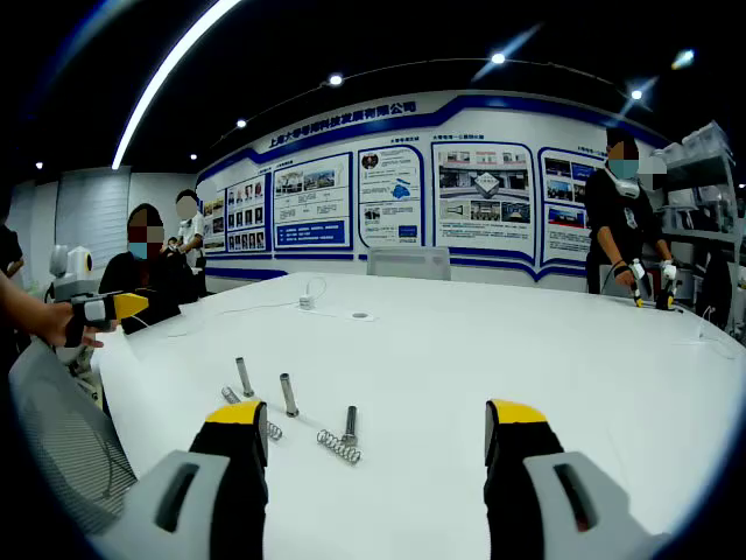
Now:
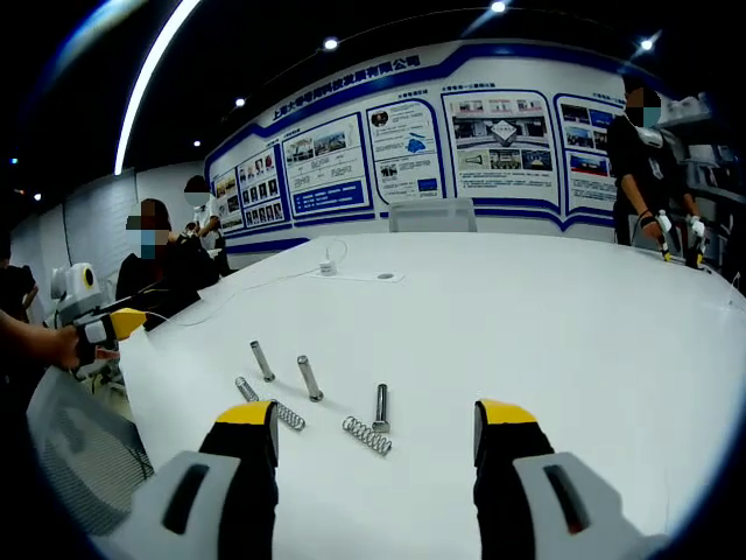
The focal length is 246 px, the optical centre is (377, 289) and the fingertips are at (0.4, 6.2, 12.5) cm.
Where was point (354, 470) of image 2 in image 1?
[327, 476]
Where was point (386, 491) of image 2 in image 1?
[356, 495]
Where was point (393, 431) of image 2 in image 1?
[362, 445]
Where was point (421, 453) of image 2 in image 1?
[387, 465]
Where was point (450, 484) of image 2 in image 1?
[420, 496]
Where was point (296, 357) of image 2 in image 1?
[279, 375]
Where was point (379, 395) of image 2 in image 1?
[349, 415]
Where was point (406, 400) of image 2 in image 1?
[375, 421]
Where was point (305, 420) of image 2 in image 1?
[282, 431]
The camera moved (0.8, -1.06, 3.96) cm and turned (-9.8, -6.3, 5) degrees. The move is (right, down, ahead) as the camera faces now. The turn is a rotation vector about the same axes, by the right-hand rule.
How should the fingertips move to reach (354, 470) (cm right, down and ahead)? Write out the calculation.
Match in image 1: (327, 476)
Lens distortion: too large to triangulate
Depth: about 16.6 cm
Right of the camera: about -1.9 cm
Down from the camera: about 15.3 cm
From the fingertips = (right, down, depth) - fingertips = (-1.9, 15.3, 16.6) - (0.4, 6.2, 12.5) = (-2.3, 9.1, 4.1) cm
Would closing now pinch that exact spot? no
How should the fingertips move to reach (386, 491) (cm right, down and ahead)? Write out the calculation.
Match in image 1: (356, 495)
Lens distortion: significant, but it mostly cancels in the depth
Without the rotation = (356, 495) rotated by (9.8, 6.3, -5) degrees = (398, 432)
Parallax in y = 432 - 491 = -59 px
Pixels from centre = 432 - 289 = 143 px
Depth = (focal length * move down - pixels from centre * move ahead) / parallax = (246 * (-1.06) - 143 * 3.96) / (-59) = (-260.76 - 566.28) / (-59) = -827.04 / (-59) = 14.0 cm
Right of the camera: about 0.7 cm
Down from the camera: about 15.4 cm
From the fingertips = (right, down, depth) - fingertips = (0.7, 15.4, 14.0) - (0.4, 6.2, 12.5) = (0.3, 9.2, 1.5) cm
Would closing now pinch that exact spot? no
